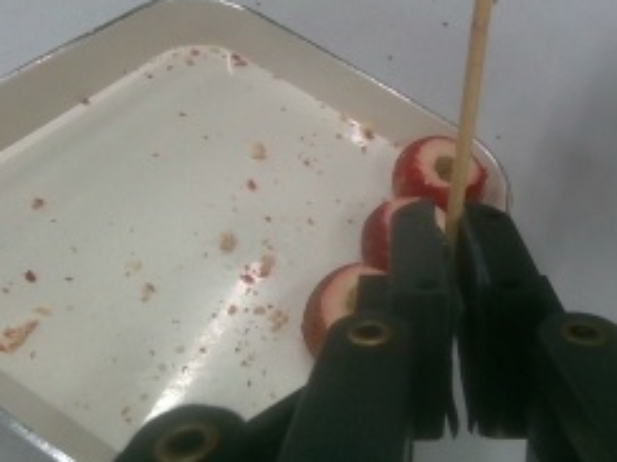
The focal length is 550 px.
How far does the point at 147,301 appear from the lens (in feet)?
0.517

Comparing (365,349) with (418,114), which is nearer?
(365,349)

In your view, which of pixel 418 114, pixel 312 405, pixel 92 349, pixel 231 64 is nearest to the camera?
pixel 312 405

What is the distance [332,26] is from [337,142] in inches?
2.99

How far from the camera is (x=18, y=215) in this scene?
168mm

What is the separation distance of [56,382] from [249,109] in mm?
109

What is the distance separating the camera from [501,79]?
0.246 metres

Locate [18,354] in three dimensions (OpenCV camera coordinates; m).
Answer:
(-0.069, 0.030, 0.146)

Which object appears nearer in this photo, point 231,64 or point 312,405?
point 312,405

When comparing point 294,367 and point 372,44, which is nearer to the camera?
point 294,367

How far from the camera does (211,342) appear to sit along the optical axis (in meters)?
0.153

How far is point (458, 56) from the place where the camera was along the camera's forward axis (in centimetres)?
25.1

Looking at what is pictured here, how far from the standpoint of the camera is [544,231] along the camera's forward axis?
0.197 meters

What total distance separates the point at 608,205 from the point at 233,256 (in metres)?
0.151

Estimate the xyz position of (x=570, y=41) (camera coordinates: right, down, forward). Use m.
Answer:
(0.141, -0.103, 0.275)

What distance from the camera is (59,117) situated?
0.190m

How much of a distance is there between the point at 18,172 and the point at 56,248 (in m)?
0.030

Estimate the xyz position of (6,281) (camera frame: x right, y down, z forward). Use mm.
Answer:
(-77, 13, 156)

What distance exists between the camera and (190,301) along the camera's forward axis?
159mm

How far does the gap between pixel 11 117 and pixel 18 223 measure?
1.40 inches

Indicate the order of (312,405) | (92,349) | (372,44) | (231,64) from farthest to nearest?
(372,44)
(231,64)
(92,349)
(312,405)

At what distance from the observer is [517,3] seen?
0.287m

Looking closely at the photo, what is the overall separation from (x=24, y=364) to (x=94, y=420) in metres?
0.023
